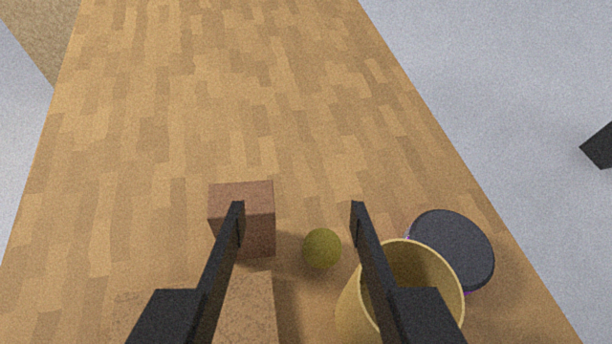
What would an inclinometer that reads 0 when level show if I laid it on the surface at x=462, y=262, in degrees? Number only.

0

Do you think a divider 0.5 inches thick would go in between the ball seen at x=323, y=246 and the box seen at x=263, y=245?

yes

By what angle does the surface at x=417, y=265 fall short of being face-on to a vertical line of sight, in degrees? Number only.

90

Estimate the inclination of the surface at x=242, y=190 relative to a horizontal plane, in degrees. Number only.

0

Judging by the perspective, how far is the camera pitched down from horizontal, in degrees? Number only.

55

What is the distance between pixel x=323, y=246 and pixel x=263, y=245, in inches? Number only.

2.2

